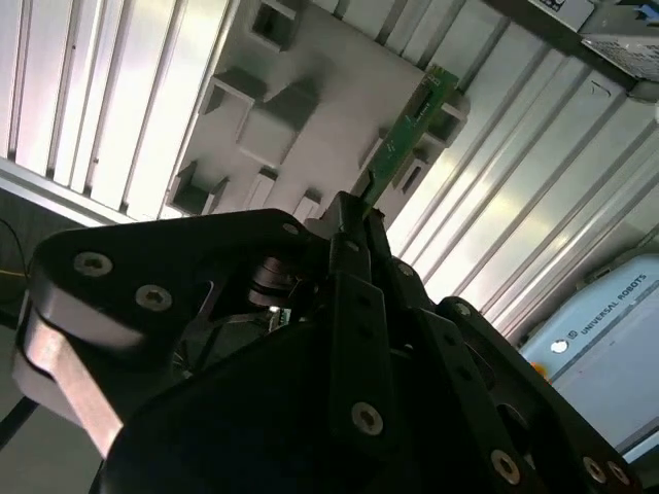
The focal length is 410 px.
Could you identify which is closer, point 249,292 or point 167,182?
point 249,292

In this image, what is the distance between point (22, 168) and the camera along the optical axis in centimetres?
40.8

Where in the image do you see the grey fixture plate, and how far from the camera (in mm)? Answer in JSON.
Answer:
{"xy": [309, 71], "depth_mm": 337}

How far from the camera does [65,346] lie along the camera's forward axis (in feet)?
0.221

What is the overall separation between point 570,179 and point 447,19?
18.2cm

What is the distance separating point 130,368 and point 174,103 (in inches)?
13.72

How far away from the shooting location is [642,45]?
0.789 ft

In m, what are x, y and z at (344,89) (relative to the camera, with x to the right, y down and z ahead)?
(0.014, -0.131, 0.341)

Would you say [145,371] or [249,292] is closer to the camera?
[145,371]

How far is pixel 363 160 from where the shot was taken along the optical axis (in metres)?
0.357

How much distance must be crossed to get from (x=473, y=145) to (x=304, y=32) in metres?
0.173

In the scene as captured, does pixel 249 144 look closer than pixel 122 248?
No

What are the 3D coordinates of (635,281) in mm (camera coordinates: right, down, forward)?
(285, 34, 373)

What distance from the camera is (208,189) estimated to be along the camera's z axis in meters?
0.396

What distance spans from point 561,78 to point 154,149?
0.364 meters

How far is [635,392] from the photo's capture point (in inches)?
17.61

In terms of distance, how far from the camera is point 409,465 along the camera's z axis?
68 millimetres

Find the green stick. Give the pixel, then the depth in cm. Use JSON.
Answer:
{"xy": [404, 131], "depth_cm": 16.2}

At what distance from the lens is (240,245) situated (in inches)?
3.82
